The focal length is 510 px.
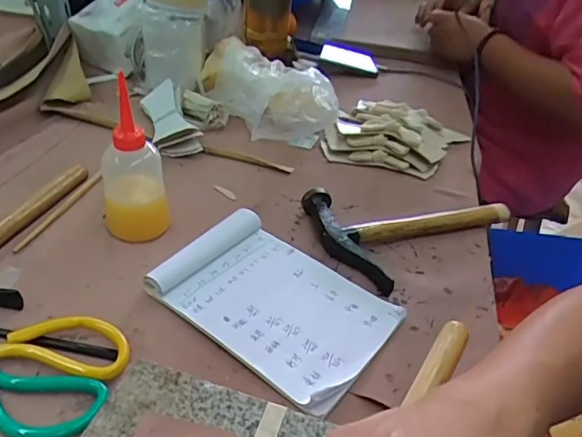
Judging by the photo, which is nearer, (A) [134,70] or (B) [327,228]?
(B) [327,228]

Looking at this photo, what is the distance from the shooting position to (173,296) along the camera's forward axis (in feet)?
1.527

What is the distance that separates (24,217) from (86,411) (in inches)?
9.41

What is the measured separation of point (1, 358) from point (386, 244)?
0.377 metres

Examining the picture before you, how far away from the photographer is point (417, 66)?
1.035m

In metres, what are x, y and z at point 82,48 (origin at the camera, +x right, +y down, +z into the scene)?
(-0.329, -0.268, 0.812)

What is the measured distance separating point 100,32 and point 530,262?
84.5 cm

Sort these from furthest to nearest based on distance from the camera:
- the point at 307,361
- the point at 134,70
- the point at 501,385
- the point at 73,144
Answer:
the point at 134,70
the point at 73,144
the point at 307,361
the point at 501,385

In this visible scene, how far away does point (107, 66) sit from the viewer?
32.41 inches

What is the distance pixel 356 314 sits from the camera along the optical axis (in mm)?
477

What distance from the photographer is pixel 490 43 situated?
97.2 centimetres

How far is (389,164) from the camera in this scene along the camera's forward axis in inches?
27.34

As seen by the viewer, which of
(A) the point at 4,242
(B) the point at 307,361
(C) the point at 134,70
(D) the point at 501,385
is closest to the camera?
(D) the point at 501,385

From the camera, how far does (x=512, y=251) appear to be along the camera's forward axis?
95.0cm

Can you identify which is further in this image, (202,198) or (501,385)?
(202,198)

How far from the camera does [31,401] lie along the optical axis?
389 mm

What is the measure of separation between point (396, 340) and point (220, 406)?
6.71 inches

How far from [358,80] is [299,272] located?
553mm

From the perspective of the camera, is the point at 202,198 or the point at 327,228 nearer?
the point at 327,228

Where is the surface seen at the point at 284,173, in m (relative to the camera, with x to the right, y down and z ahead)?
(-0.009, -0.058, 0.665)

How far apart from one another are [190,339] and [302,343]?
97 mm

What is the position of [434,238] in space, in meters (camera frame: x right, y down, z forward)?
(0.161, 0.023, 0.581)

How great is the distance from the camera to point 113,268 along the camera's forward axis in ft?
1.664
